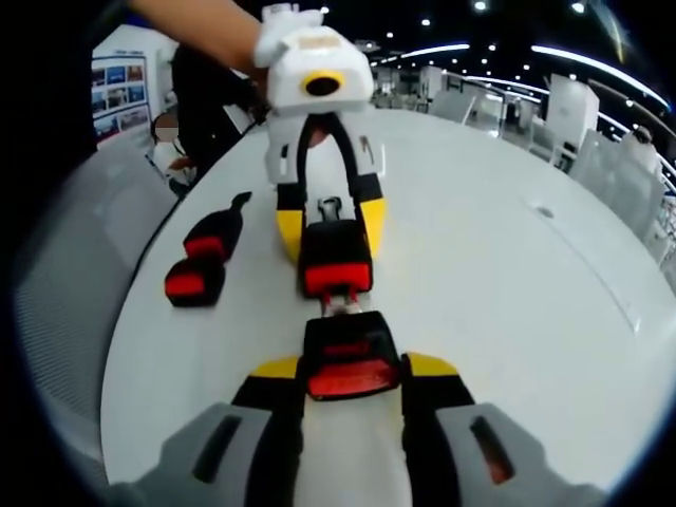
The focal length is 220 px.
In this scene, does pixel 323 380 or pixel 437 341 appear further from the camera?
pixel 437 341

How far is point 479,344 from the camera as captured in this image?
0.126 metres

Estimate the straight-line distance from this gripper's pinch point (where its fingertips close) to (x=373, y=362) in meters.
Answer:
0.030

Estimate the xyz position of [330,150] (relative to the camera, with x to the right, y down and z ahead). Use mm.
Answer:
(-35, -244, 462)

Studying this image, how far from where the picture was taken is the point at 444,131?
27.72 inches

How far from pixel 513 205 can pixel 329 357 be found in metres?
0.347

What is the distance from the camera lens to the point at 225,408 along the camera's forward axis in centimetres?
5.4

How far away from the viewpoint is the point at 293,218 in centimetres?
16.7

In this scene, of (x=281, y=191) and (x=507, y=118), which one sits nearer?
(x=281, y=191)

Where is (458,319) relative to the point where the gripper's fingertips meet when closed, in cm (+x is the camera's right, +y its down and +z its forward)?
(7.8, -1.8, 1.7)

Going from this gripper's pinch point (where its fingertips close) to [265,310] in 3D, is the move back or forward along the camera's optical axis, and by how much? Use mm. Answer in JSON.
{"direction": "forward", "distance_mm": 32}

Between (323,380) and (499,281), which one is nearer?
(323,380)

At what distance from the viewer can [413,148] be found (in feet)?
1.546

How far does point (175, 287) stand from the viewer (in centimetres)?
14.1

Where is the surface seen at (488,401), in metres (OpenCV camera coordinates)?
(0.088, 0.088, 0.095)

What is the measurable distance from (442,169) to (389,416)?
0.396 m

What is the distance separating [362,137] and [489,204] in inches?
8.73

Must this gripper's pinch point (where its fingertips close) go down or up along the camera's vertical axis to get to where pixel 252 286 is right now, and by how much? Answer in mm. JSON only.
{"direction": "up", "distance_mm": 38}

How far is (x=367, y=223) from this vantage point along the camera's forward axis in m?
0.175

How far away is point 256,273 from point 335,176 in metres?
0.216

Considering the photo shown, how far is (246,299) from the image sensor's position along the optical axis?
16.5cm

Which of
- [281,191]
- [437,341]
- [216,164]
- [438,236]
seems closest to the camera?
[437,341]

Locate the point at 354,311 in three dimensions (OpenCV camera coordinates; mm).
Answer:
(6, 34, 143)

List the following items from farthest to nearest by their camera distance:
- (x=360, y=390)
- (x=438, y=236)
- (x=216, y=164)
(x=216, y=164) → (x=438, y=236) → (x=360, y=390)

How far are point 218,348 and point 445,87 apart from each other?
6701mm

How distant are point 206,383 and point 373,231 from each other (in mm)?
170

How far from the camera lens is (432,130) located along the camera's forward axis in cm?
70.5
